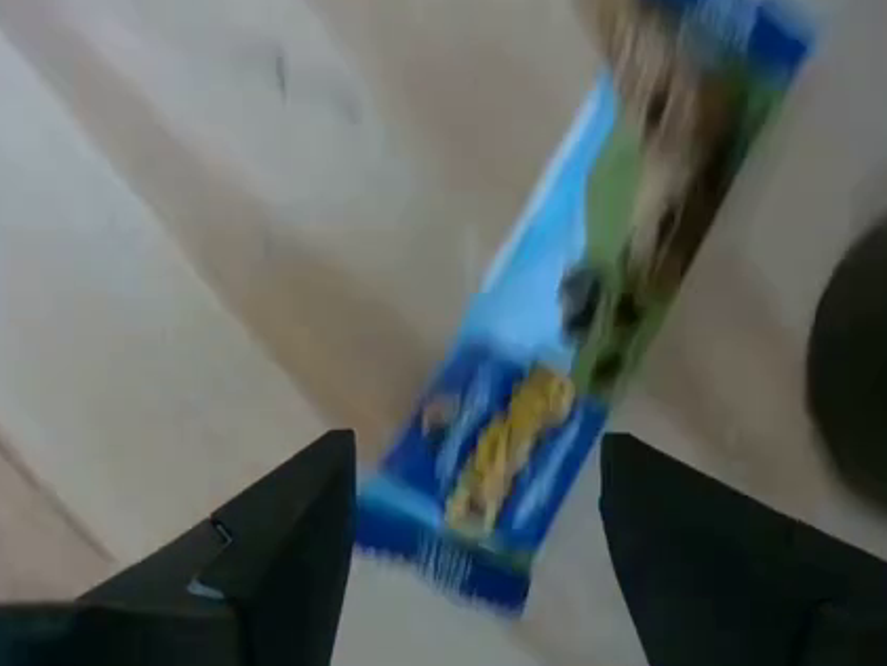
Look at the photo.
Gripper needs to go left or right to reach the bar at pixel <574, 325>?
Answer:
right
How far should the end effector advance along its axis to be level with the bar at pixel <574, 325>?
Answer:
0.022 m
